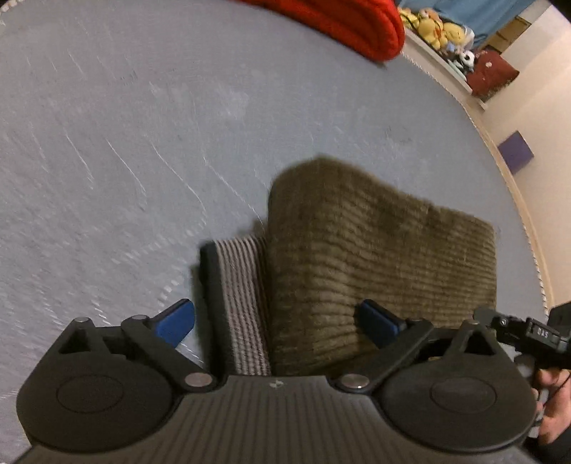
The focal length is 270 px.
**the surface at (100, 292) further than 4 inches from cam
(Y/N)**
Y

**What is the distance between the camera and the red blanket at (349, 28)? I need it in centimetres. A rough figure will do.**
~60 centimetres

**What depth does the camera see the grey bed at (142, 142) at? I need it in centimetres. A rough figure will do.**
~24 centimetres

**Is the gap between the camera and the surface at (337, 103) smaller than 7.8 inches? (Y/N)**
N

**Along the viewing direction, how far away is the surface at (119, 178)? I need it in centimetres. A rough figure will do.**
~22 centimetres

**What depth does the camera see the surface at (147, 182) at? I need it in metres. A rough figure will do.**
~0.23 metres

